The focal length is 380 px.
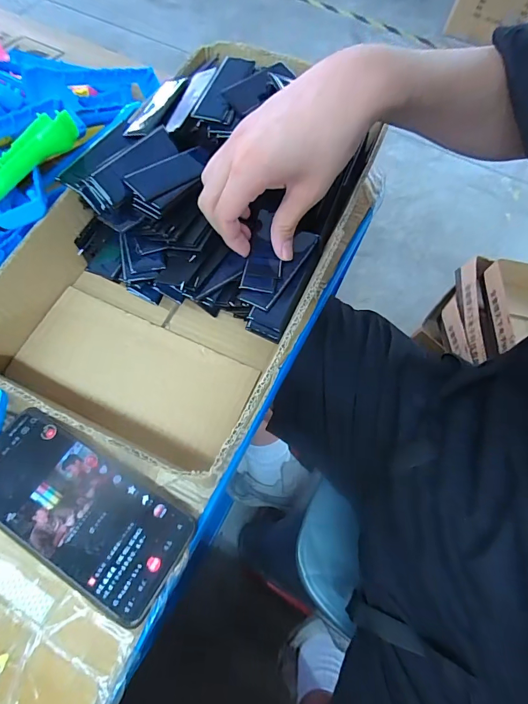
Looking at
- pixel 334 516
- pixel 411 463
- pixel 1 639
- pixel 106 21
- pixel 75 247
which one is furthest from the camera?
pixel 106 21

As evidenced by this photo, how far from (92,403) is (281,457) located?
48.8 centimetres

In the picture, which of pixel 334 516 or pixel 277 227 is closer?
pixel 277 227

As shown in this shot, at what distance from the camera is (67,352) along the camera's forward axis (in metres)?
0.321

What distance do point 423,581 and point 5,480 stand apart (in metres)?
0.368

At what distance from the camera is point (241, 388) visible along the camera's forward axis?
1.060ft

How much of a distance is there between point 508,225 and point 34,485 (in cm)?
194.8

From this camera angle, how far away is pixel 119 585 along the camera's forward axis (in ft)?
0.824

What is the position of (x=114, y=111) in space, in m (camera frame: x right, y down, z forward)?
(-0.170, -0.272, 0.419)

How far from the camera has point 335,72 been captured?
24.4 centimetres

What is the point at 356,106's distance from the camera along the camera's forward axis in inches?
9.81

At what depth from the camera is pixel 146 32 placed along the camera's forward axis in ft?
6.698

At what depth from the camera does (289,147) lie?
256 mm

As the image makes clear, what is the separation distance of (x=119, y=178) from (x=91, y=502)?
25.4 cm

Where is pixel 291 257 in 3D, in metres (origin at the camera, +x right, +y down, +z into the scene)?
(0.022, -0.080, 0.325)

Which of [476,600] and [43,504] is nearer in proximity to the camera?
[43,504]

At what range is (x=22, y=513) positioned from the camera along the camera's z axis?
0.263 m

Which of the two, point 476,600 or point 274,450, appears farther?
point 274,450

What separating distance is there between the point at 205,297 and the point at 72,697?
0.949 feet

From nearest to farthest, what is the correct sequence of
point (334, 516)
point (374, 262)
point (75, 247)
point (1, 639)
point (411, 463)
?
point (1, 639) → point (75, 247) → point (411, 463) → point (334, 516) → point (374, 262)

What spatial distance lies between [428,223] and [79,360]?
5.408ft

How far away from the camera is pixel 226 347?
1.109ft

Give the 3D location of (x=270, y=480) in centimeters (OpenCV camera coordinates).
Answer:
(1.0, 24.8, 74.6)
